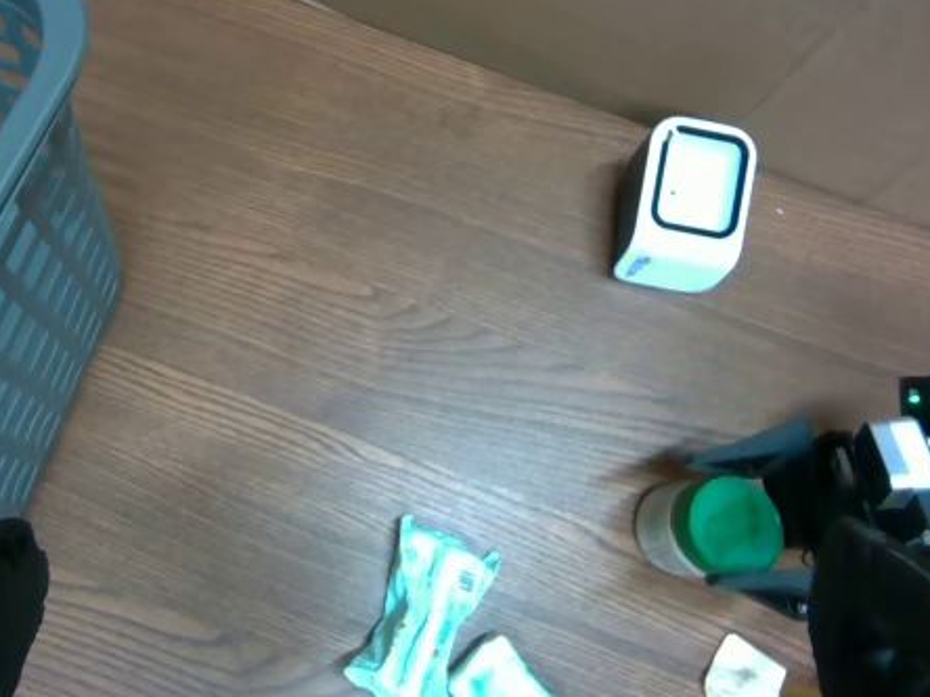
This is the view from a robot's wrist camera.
- How wide is the green lid, for grasping purposes?
A: 1 inch
B: 3 inches
C: 2 inches
- B
- Give me the depth of the pale green packet at (440, 580).
A: 19 inches
B: 39 inches
C: 79 inches
D: 163 inches
- A
